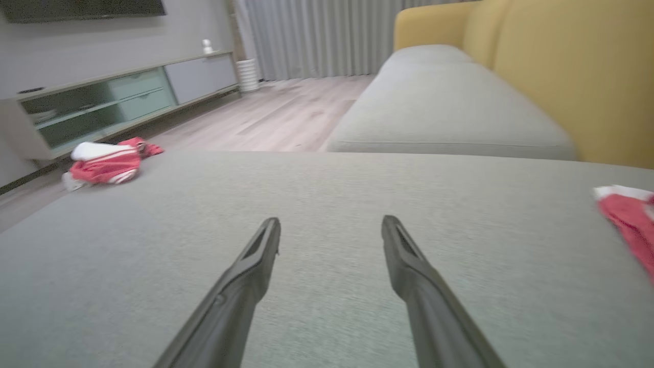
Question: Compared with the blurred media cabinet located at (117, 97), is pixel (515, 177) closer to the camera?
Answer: yes

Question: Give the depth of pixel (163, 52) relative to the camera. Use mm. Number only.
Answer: 2349

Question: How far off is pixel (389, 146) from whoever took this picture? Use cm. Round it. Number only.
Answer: 58

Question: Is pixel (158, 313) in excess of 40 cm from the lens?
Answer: no

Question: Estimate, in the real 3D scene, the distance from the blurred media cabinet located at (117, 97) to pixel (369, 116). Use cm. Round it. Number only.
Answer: 199

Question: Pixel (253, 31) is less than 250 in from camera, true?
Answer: yes

